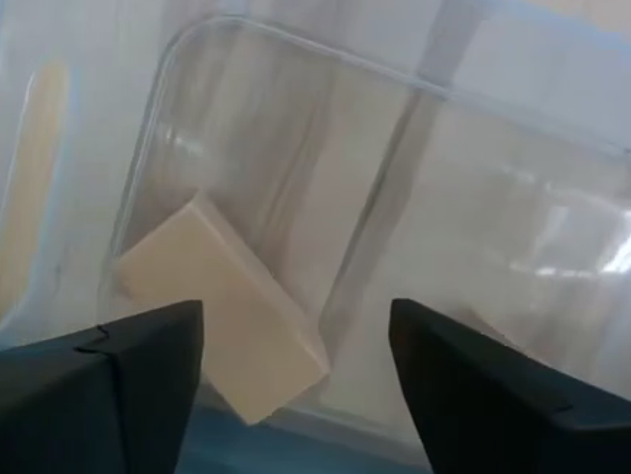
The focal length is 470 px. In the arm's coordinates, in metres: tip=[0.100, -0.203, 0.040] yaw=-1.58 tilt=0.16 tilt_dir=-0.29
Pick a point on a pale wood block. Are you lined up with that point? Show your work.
Pale wood block: pixel (192, 262)
Spot straight below the gripper: (279, 274)
Error right in the image ≈ -0.026 m
Error up in the image ≈ 0.008 m
Image right, in the arm's axes = (cos(yaw), sin(yaw)) = (cos(-1.58), sin(-1.58)) = (-0.009, -1.000)
Image up, in the arm's axes = (-sin(yaw), cos(yaw)) = (1.000, -0.009)
Move = error right * image right + error up * image up = -0.026 * (-0.009, -1.000) + 0.008 * (1.000, -0.009) = (0.008, 0.026) m
Target = tip + move = (0.100, -0.203) + (0.008, 0.026) = (0.108, -0.177) m
Distance to move = sqrt(0.008^2 + 0.026^2) = 0.027 m
Lined up (within 0.02 m)? 0.027 >= 0.02, so no
